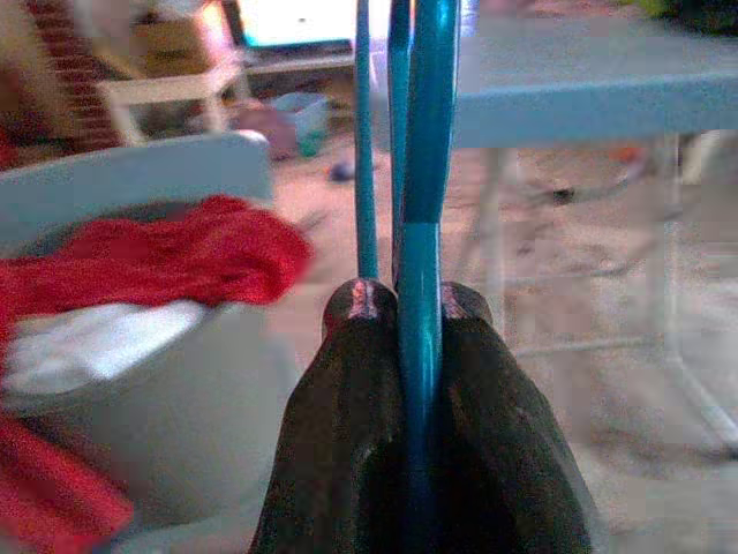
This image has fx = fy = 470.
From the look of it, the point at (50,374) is 311mm from the camera.
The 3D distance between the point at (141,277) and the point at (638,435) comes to 944mm.
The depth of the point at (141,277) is 401mm.
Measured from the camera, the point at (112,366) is 335mm away.
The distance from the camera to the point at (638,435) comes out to 920mm.
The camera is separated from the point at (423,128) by 68mm.
